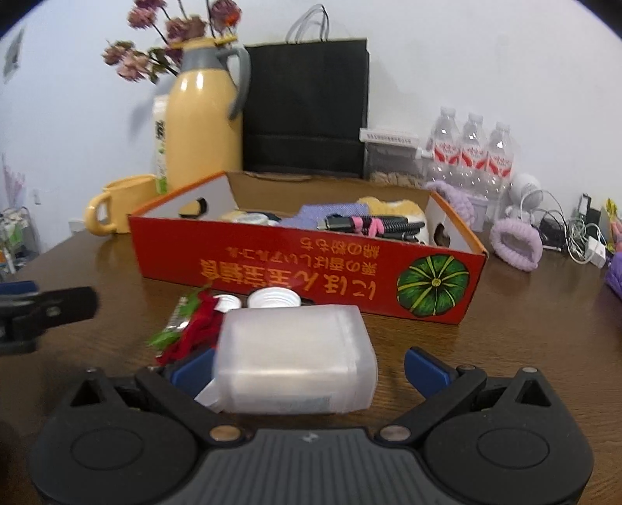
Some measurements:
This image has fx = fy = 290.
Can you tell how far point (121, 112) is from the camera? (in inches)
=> ~25.5 in
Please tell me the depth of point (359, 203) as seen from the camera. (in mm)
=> ~350 mm
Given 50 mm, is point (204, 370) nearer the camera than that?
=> No
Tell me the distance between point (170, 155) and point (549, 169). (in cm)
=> ~78.8 cm
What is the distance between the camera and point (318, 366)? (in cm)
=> ~14.3 cm
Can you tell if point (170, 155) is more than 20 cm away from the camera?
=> Yes
